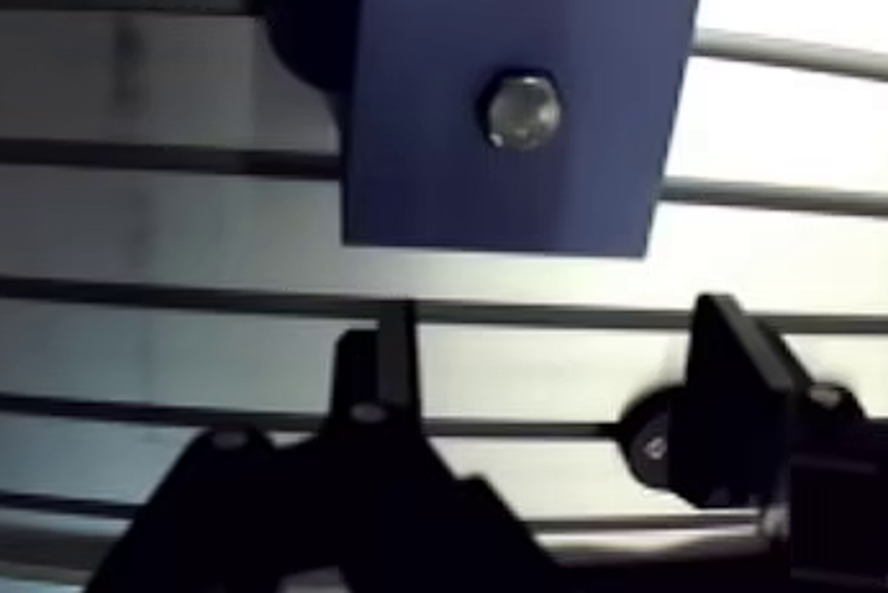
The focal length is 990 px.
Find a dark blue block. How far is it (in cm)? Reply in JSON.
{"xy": [509, 101], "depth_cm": 21.2}
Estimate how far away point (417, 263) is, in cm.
31.5
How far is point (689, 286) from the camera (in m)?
0.324
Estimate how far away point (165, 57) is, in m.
0.278
